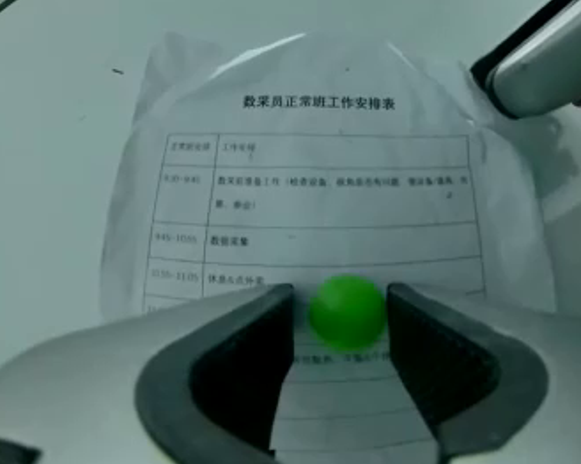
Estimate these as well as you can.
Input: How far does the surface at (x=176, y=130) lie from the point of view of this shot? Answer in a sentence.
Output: Its depth is about 12.6cm.
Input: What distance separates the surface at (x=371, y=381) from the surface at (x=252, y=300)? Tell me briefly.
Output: roughly 5.8cm
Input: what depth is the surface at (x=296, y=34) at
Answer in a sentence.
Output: It's roughly 12.9cm from the lens.
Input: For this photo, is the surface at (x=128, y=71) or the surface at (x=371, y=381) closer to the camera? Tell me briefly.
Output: Closer: the surface at (x=371, y=381)
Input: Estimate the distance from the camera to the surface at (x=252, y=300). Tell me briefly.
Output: 10.9cm.
